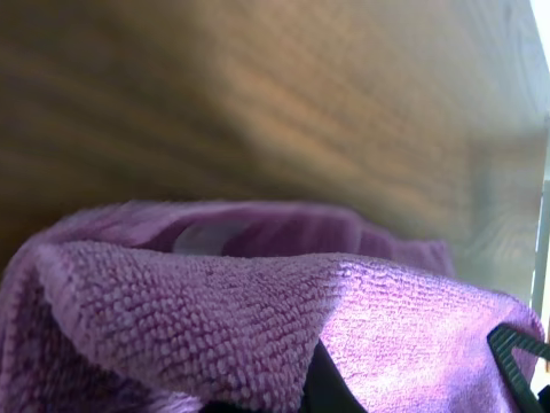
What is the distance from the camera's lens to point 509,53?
42.5 cm

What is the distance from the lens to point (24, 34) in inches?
3.17

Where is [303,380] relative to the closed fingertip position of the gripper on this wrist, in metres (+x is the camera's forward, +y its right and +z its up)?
(-0.031, 0.004, 0.004)

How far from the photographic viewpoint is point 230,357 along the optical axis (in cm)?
6.2

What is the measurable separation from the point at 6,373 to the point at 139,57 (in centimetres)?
7.8

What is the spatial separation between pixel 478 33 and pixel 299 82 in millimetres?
267

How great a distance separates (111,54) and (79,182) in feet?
0.110

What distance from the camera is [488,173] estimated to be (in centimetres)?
39.9

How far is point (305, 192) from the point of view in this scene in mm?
159

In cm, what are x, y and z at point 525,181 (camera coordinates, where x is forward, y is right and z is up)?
(58.4, 40.0, 3.9)

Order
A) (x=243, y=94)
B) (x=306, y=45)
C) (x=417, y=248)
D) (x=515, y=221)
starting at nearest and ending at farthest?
(x=243, y=94) < (x=306, y=45) < (x=417, y=248) < (x=515, y=221)

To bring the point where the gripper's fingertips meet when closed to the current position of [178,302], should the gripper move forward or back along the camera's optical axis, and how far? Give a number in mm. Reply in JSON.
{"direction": "back", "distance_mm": 30}

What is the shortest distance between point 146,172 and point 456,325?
0.170 meters

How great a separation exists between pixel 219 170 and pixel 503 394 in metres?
0.241

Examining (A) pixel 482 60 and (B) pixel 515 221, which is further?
(B) pixel 515 221

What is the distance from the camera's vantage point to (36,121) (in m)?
0.083

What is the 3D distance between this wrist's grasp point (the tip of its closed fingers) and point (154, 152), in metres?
0.061

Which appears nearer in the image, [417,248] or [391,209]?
[391,209]

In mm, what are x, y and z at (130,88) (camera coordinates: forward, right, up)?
(99, -38, 31)

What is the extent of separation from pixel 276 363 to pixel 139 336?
0.93 inches

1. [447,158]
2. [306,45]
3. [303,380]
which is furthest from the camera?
[447,158]

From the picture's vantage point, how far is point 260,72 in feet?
0.438

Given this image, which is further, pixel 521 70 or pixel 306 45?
pixel 521 70

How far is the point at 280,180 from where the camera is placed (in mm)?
146

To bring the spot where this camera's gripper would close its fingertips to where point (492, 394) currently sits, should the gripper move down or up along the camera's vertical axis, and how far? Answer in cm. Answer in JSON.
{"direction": "down", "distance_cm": 8.7}

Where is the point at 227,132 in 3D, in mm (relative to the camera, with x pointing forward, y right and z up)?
(124, -16, 25)

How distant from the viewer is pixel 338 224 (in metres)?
0.164
